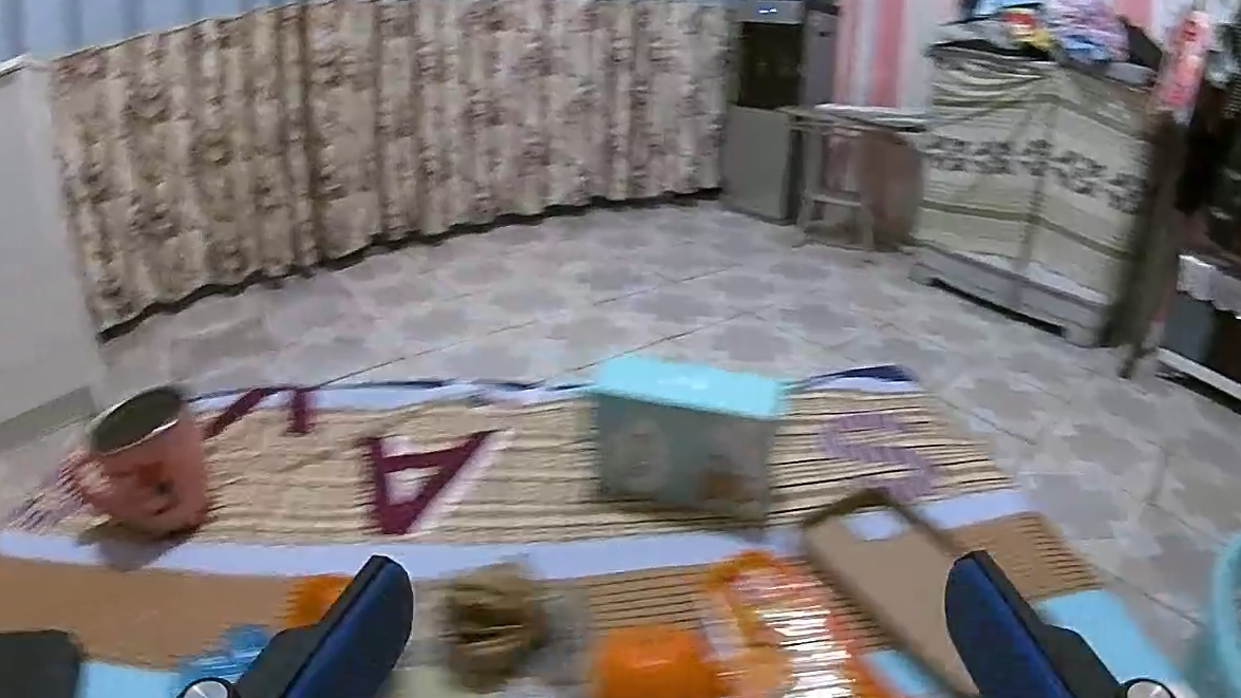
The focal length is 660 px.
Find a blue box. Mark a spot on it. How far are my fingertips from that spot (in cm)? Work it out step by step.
Where the fingertips would meet: at (672, 549), depth ≈ 13.1 cm
Blue box: at (677, 434), depth ≈ 35.7 cm
Ahead = object depth − fingertip depth = 35.7 − 13.1 = 22.6 cm
Right of the fingertips ≈ 0.2 cm
Down from the fingertips ≈ -0.5 cm
Straight-line distance = √(ahead² + right² + down²) = √(22.6² + 0.2² + (-0.5)²) = 22.6 cm
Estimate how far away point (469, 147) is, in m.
2.35
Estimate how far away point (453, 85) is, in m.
2.19
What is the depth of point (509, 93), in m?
2.35
